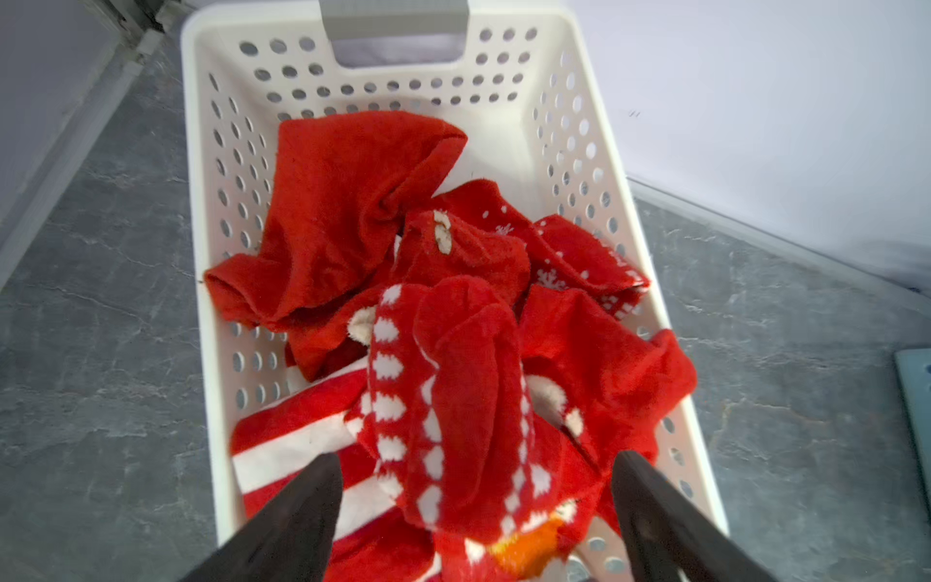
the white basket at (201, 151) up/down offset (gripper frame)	up by 73 millimetres
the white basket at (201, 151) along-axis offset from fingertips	95 millimetres
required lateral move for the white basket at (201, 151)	left
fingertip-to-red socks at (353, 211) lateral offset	left by 62 millimetres
